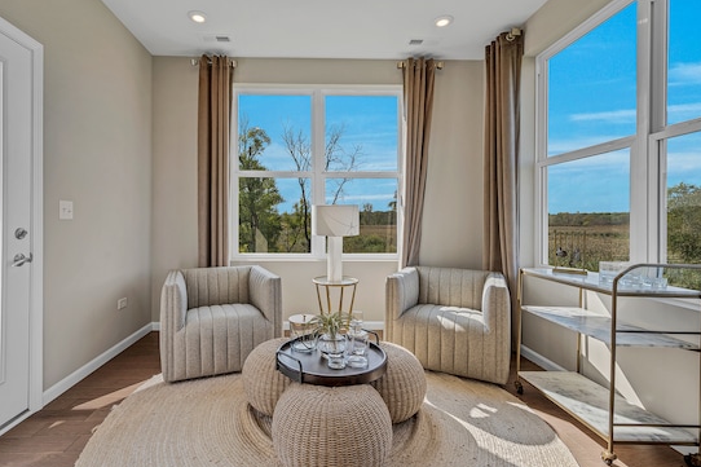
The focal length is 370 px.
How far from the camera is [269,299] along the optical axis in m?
2.67

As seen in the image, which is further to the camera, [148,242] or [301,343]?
[148,242]

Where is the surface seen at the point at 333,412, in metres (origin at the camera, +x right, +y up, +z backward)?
(-0.07, -0.71, -1.44)

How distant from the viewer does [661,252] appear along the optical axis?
213cm

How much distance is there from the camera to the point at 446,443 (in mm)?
1844

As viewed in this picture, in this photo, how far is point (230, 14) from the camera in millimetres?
2875

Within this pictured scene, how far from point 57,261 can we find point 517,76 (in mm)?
3741

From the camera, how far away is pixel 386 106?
3.82 m

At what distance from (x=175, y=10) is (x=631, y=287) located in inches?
139

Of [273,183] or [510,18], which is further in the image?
[273,183]

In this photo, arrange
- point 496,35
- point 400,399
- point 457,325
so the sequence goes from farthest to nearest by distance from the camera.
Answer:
point 496,35
point 457,325
point 400,399

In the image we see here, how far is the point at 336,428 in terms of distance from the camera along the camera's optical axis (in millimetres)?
1411

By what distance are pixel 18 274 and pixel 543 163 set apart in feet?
12.2

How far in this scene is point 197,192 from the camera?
3528mm

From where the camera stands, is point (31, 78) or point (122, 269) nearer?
point (31, 78)

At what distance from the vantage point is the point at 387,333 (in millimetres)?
2791

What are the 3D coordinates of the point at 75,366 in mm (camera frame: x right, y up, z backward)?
(-1893, -917, -2400)

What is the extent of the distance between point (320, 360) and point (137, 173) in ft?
8.41

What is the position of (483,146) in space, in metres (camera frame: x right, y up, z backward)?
(1.22, 0.80, -3.49)

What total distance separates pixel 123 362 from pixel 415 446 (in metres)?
2.32

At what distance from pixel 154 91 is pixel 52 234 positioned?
6.38 feet

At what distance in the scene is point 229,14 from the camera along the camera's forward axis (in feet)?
9.43

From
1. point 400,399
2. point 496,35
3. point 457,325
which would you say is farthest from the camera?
point 496,35
